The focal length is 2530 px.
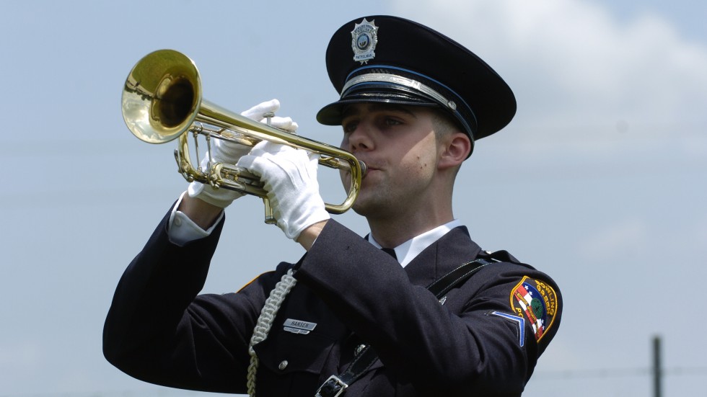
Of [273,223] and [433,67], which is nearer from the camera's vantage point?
[273,223]

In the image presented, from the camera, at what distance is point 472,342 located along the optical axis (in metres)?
9.38

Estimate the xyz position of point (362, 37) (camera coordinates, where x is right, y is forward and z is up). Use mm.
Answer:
(43, 12125, 776)

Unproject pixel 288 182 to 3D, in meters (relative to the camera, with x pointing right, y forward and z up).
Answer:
(-0.25, 9.62, 0.06)

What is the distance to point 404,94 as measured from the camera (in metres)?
11.5

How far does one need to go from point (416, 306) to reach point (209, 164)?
1.27m

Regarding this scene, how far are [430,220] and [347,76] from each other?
1125 millimetres

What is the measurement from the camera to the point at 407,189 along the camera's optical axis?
11.2 metres

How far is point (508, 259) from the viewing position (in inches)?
438

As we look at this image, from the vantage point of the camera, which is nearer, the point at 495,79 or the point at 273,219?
the point at 273,219

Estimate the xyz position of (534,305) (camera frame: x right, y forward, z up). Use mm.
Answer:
(750, 10445, -442)

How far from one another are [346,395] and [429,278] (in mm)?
923

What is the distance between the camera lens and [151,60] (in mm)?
10086

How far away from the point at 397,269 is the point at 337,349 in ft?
4.02

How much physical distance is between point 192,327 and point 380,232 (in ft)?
3.30

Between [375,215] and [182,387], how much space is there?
117cm

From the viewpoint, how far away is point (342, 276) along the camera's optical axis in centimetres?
922

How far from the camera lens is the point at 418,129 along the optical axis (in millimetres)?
11453

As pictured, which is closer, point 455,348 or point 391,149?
point 455,348

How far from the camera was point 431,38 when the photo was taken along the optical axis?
11883 millimetres

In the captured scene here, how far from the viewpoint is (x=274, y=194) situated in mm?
9609
